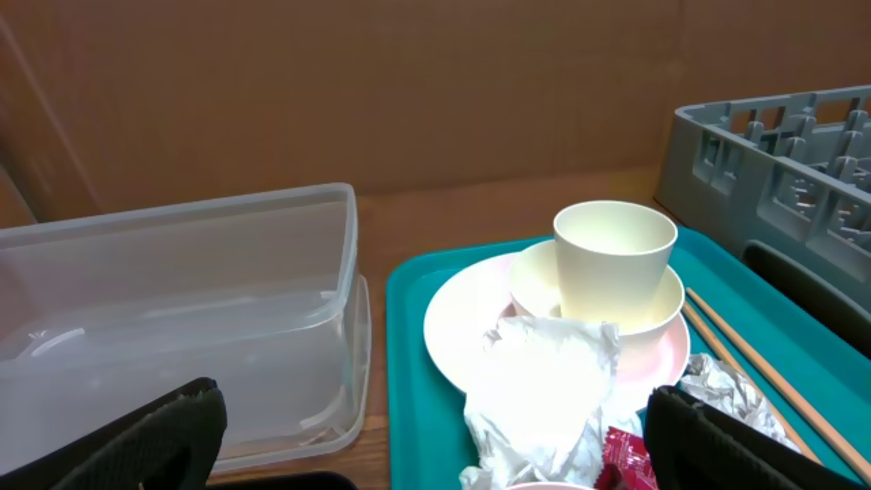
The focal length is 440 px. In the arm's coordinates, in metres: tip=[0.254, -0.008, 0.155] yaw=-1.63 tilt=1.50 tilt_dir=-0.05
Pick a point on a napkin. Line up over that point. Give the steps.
Napkin: pixel (546, 381)
Going straight down, the gripper lands: below the picture
Gap right in the picture ≈ 0.052 m
Gap up in the picture ≈ 0.112 m
Picture right, in the arm's axes = (cos(yaw), sin(yaw)) = (cos(-1.63), sin(-1.63)) = (-0.059, -0.998)
Picture up, in the arm's axes = (-sin(yaw), cos(yaw)) = (0.998, -0.059)
Move = gap right × picture right + gap up × picture up = 0.052 × (-0.059, -0.998) + 0.112 × (0.998, -0.059) = (0.109, -0.059) m
Target = tip + move = (0.254, -0.008) + (0.109, -0.059) = (0.363, -0.067) m
Distance to move = √(0.109² + (-0.059)²) = 0.124 m
Already lined up (within 0.02 m)? 0.124 ≥ 0.02, so no
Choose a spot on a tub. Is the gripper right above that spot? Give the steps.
Tub: pixel (177, 313)
Going straight down, the gripper lands: below the picture
Gap right in the picture ≈ -0.255 m
Gap up in the picture ≈ 0.254 m
Picture right, in the arm's axes = (cos(yaw), sin(yaw)) = (cos(-1.63), sin(-1.63)) = (-0.059, -0.998)
Picture up, in the arm's axes = (-sin(yaw), cos(yaw)) = (0.998, -0.059)
Move = gap right × picture right + gap up × picture up = -0.255 × (-0.059, -0.998) + 0.254 × (0.998, -0.059) = (0.269, 0.240) m
Target = tip + move = (0.254, -0.008) + (0.269, 0.240) = (0.523, 0.232) m
Distance to move = √(0.269² + 0.240²) = 0.361 m
Lined up (within 0.02 m)? 0.361 ≥ 0.02, so no
